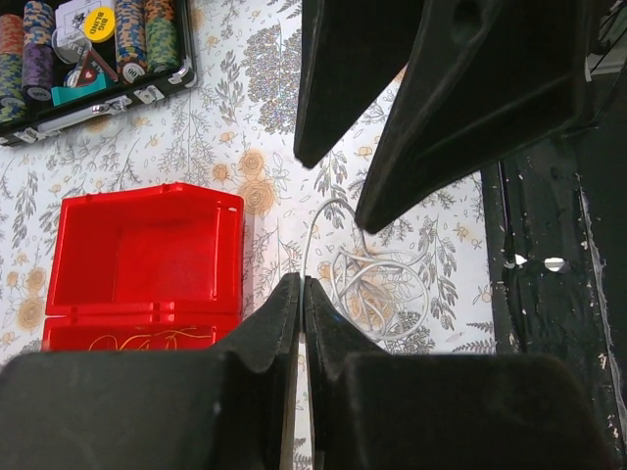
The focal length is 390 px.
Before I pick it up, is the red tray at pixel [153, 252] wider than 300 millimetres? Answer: no
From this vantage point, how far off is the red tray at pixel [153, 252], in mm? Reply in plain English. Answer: The red tray at pixel [153, 252] is at a depth of 441 millimetres.
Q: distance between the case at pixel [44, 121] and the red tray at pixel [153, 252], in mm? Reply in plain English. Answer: Measured in 3D, the distance from the case at pixel [44, 121] to the red tray at pixel [153, 252] is 233 millimetres.
